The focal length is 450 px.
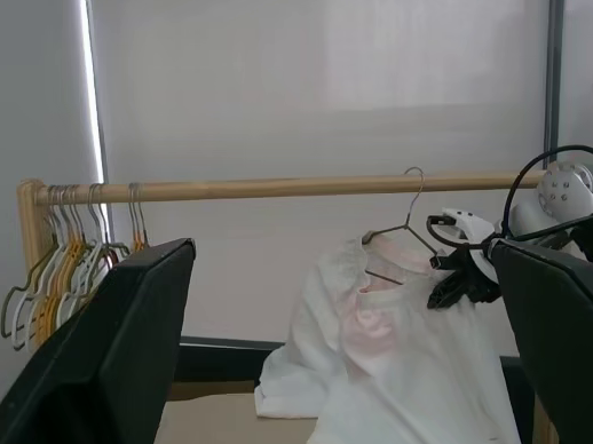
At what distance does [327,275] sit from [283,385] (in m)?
0.178

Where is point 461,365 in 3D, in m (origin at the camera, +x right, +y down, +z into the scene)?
(0.202, 0.176, 0.546)

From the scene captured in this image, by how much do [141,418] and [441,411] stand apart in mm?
549

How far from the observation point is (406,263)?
0.625 m

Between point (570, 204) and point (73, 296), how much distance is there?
639mm

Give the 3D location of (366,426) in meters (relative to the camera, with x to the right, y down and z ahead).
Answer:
(0.089, 0.257, 0.561)

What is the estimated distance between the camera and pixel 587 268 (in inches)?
3.08

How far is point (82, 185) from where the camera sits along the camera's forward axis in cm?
71.4

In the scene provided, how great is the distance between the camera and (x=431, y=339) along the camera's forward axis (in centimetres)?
57.9

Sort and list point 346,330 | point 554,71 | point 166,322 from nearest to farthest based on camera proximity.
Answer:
point 166,322 < point 346,330 < point 554,71

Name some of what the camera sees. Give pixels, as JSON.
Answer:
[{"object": "thin wire hanger", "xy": [404, 227]}]

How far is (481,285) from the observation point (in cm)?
49.0

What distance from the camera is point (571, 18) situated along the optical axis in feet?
2.990

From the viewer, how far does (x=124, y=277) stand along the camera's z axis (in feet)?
0.249

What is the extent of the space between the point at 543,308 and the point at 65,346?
0.082m

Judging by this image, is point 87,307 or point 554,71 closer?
point 87,307

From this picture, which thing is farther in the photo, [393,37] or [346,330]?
[393,37]

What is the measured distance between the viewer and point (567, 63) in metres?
0.919
